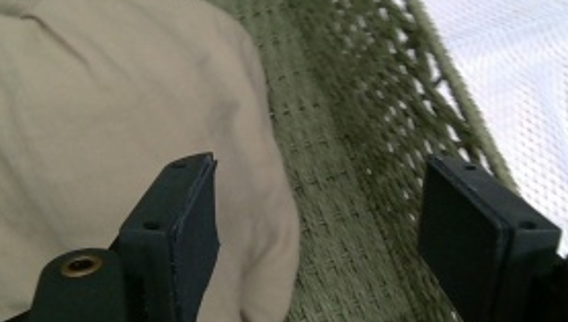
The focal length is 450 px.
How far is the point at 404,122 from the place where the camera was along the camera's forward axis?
0.22 meters

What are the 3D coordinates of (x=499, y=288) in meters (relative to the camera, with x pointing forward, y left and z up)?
(0.078, -0.039, -0.023)

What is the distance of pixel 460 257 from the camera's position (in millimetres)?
89

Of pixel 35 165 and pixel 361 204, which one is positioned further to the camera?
pixel 361 204

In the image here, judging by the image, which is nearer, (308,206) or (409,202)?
(409,202)

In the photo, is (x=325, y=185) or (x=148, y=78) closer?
(x=148, y=78)

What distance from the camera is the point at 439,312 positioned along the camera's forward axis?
23.4cm

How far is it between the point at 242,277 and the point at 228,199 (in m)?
0.04

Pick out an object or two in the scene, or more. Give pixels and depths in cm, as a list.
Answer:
- beige cloth [83,148]: 19.2 cm
- green woven basket [349,76]: 26.2 cm

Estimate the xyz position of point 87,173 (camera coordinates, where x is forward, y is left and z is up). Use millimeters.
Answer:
(191, 84, -5)

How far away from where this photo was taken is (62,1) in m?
0.21

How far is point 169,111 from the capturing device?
207 millimetres

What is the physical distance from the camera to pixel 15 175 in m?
0.19

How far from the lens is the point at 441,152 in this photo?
0.20 metres

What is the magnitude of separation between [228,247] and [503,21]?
0.29 metres

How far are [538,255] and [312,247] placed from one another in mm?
195

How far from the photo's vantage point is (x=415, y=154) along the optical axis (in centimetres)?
21.9

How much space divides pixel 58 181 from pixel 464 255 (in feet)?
0.55
